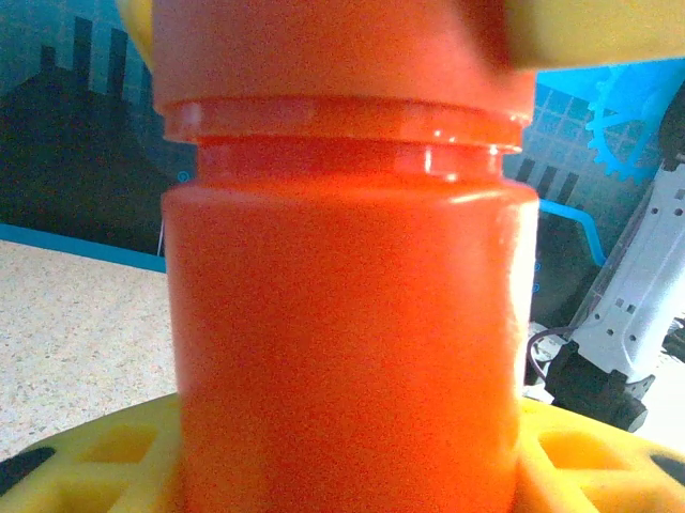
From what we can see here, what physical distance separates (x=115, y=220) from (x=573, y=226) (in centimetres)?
75.1

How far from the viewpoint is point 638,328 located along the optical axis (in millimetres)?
369

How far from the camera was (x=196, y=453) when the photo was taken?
0.204 feet

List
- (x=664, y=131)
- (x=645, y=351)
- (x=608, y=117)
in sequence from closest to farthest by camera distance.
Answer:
(x=664, y=131), (x=645, y=351), (x=608, y=117)

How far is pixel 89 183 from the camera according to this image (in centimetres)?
60.2

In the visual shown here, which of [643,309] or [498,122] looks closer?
[498,122]

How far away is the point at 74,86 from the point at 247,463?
0.65 meters

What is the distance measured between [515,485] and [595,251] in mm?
805

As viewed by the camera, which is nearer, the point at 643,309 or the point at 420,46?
the point at 420,46

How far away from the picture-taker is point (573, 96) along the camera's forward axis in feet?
2.06

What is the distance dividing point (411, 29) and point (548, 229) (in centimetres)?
75.3

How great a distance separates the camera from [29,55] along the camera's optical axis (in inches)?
20.82

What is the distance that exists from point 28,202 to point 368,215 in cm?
72.7

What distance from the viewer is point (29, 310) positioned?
17.75 inches

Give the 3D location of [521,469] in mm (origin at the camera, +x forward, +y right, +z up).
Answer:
(62, 27, -32)

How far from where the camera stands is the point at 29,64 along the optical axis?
53.3cm

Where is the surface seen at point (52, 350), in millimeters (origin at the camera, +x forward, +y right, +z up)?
(409, -287, -94)

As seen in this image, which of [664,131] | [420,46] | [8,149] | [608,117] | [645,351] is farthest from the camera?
[608,117]

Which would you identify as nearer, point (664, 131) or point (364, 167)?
point (364, 167)

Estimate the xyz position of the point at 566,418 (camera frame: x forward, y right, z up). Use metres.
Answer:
(0.073, 0.039, -0.029)

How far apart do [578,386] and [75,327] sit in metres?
0.53

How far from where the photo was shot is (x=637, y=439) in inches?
2.64

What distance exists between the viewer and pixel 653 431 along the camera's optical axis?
59.6cm
